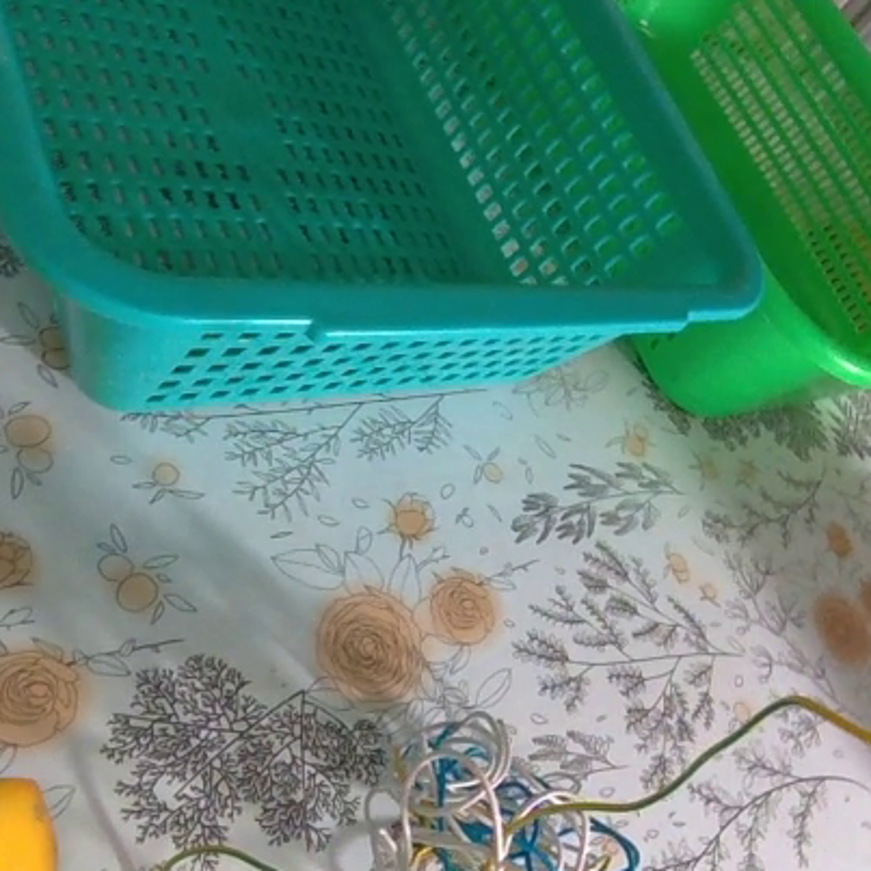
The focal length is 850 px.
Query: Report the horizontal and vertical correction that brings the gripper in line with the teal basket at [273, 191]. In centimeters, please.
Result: 7.7 centimetres to the left / 3.8 centimetres up.
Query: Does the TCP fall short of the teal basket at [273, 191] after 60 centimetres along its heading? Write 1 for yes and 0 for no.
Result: 0
